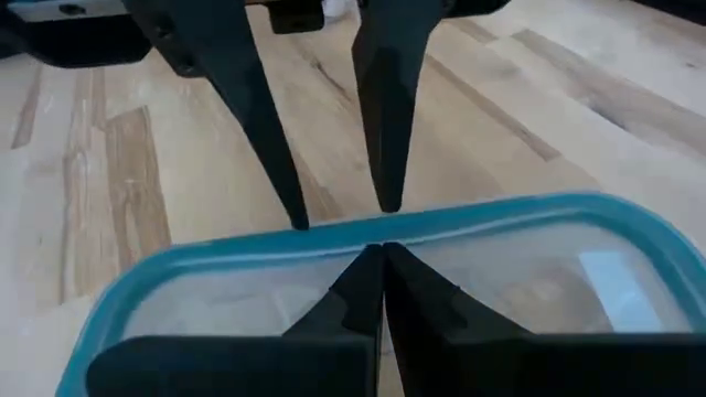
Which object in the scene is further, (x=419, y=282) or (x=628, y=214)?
(x=628, y=214)

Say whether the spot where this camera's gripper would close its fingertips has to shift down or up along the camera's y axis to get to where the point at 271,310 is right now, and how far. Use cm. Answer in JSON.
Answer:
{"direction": "down", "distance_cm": 2.5}

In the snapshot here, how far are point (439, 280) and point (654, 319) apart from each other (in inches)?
4.22

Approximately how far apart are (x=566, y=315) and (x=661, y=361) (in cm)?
11.3

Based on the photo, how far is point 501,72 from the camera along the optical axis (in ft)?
0.681

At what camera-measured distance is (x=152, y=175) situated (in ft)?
0.618

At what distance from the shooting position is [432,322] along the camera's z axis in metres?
0.063

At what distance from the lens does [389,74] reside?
0.097 metres

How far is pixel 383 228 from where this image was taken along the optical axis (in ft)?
0.509

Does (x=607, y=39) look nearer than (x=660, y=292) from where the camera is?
No

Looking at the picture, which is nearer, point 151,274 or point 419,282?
point 419,282

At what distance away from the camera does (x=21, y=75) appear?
263mm

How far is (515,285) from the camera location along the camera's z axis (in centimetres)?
13.9

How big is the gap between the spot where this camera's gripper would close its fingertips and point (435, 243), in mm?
47

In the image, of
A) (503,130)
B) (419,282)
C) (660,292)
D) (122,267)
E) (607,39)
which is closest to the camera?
(419,282)

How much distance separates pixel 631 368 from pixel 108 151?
0.242 m

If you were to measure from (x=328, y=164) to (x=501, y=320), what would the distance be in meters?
0.131

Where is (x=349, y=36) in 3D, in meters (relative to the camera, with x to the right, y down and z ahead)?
(-0.002, -0.114, 0.248)

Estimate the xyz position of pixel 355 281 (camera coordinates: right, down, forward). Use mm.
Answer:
(1, 18, 78)

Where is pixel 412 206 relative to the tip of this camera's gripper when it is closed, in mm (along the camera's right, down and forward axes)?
(16, -16, 51)

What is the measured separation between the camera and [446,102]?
198 mm

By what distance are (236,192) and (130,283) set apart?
0.196 feet

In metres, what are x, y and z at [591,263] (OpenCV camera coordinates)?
(0.096, 0.025, 0.142)

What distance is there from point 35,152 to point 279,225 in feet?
0.553

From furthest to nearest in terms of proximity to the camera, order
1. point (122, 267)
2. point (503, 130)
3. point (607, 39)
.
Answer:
point (607, 39)
point (503, 130)
point (122, 267)

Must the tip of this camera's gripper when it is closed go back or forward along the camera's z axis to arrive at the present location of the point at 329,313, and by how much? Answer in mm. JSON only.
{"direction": "back", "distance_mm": 45}

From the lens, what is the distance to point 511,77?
0.204 m
